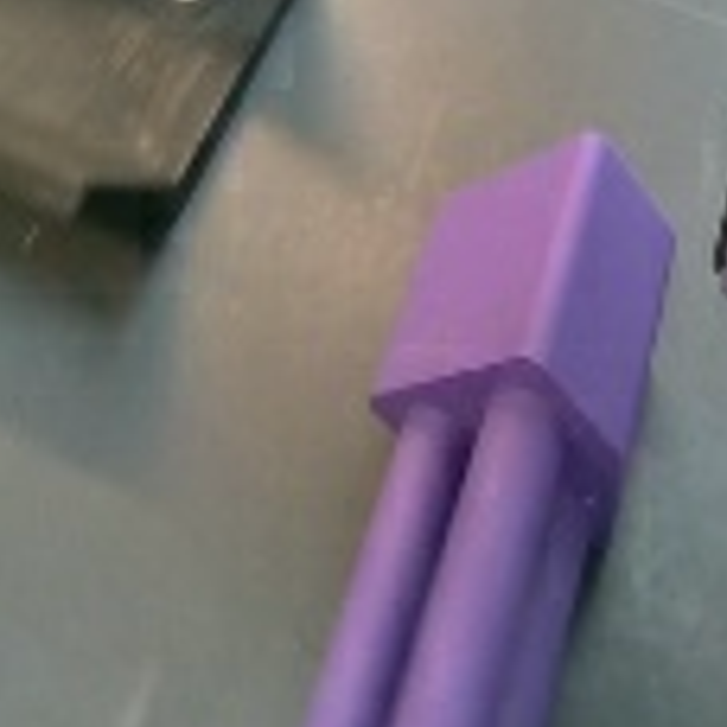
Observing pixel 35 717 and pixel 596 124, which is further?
pixel 596 124

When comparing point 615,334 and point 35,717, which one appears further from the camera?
point 35,717

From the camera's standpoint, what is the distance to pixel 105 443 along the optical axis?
0.785 feet

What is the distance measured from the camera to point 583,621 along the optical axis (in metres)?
0.211

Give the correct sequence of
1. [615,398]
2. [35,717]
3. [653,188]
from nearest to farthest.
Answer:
1. [615,398]
2. [35,717]
3. [653,188]

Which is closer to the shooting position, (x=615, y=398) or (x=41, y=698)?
(x=615, y=398)

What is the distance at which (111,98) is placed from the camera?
272 mm

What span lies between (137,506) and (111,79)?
9.4 centimetres

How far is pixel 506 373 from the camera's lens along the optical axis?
179 millimetres

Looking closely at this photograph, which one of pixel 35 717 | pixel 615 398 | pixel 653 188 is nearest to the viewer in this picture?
pixel 615 398

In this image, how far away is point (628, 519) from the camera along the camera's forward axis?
218mm

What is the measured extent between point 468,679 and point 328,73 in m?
0.152

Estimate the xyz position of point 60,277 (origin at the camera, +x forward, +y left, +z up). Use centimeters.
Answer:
(25.9, 7.5, 1.7)

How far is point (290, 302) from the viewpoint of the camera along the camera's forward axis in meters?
0.249

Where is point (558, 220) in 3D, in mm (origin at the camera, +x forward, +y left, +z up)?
(184, -37, 20)

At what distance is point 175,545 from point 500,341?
8.7cm

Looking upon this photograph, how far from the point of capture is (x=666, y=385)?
9.02 inches

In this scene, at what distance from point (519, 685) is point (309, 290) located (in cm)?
9.5

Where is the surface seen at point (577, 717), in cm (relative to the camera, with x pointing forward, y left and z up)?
(20.3, -4.3, -5.3)

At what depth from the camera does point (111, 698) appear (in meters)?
0.216

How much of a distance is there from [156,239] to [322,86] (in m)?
0.055

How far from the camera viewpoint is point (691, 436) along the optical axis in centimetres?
22.3

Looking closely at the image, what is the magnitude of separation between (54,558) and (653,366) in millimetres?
138
